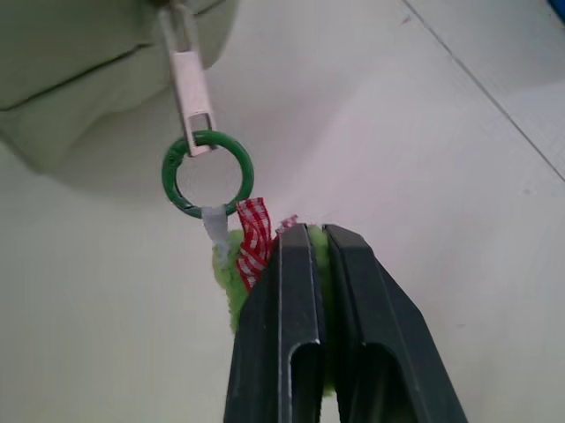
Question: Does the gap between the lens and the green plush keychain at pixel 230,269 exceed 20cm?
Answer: No

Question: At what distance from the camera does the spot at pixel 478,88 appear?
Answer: About 26.8cm.

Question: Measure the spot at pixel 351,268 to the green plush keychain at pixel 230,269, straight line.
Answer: About 3.4cm, straight-line.

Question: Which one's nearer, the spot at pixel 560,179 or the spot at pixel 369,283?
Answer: The spot at pixel 369,283 is closer to the camera.

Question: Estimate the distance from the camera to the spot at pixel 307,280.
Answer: About 6.7cm from the camera.

